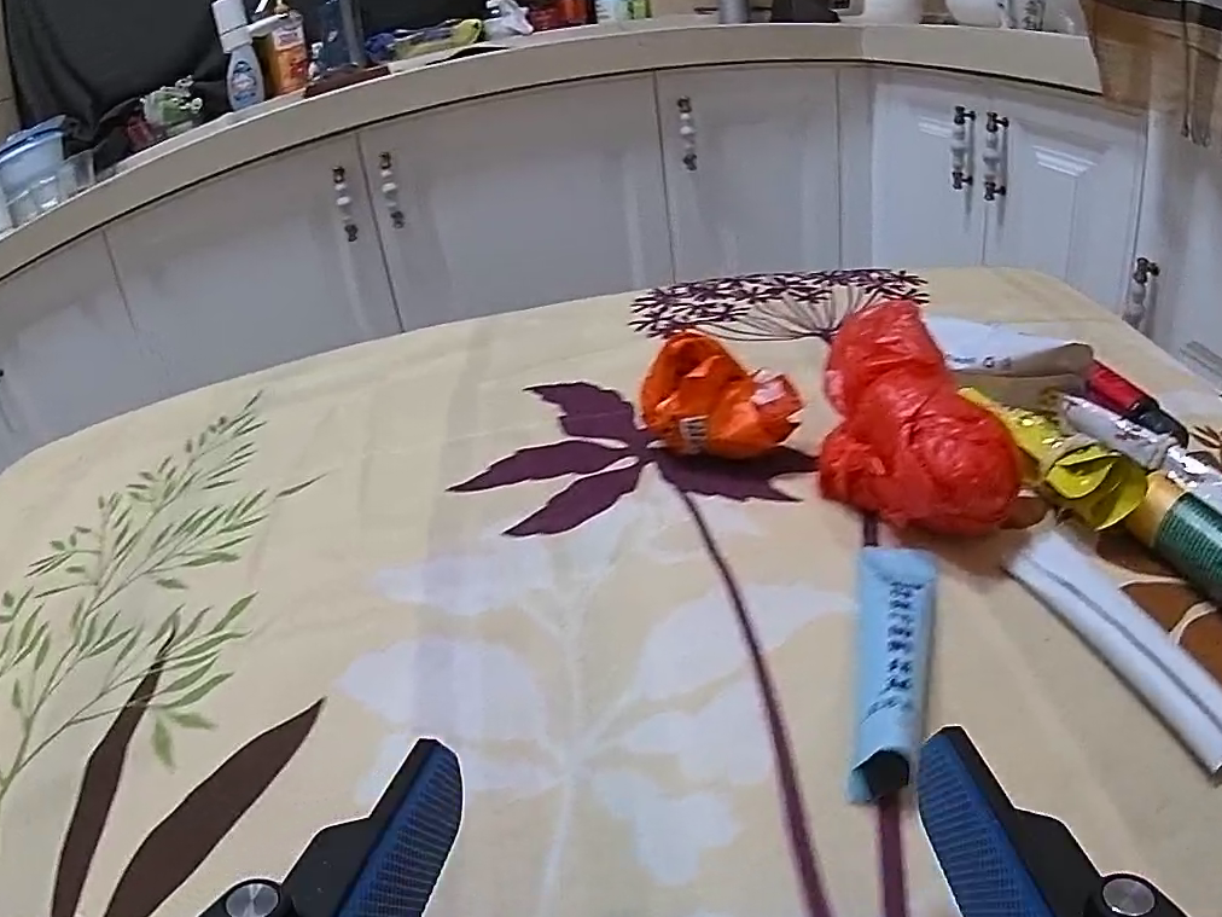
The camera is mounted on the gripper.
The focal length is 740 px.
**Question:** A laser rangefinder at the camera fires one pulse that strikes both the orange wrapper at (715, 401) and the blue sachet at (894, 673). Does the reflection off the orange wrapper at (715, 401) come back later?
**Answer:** Yes

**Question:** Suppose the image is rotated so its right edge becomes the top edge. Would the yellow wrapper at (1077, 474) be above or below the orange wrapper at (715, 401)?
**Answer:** Above

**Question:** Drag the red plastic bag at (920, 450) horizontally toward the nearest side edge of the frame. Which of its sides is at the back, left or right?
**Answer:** Left

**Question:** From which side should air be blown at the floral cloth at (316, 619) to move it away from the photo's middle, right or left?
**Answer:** Right

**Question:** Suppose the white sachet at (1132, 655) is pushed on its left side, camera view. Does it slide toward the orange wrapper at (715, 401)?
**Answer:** No

